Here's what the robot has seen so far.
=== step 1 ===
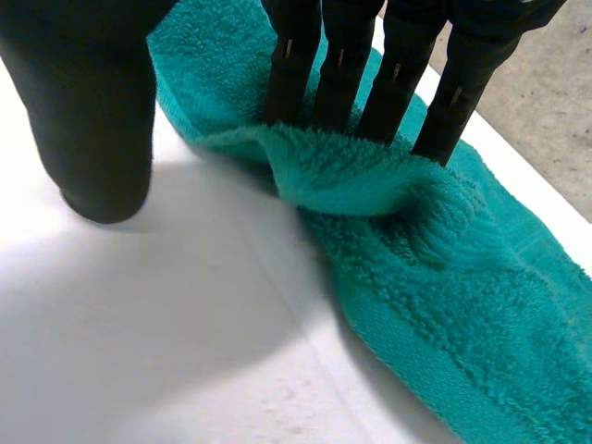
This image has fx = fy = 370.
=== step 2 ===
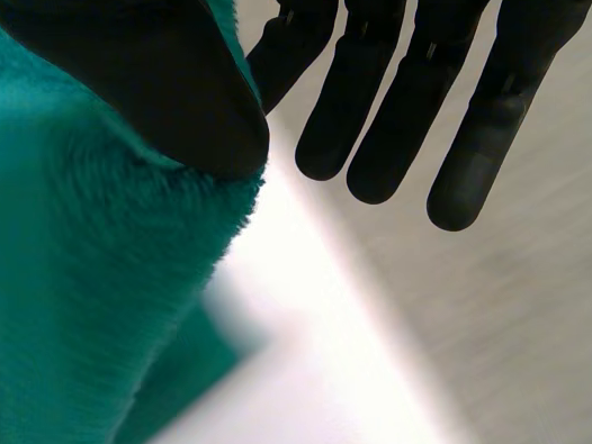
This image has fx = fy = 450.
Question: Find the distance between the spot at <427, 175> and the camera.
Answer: 578 mm

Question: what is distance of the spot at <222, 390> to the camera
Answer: 267 mm

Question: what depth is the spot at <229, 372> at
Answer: 276 mm

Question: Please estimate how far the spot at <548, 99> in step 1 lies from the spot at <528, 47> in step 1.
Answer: 80 mm

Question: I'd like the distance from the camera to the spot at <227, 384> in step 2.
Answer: 271 mm

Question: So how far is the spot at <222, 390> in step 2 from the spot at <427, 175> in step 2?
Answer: 412 mm

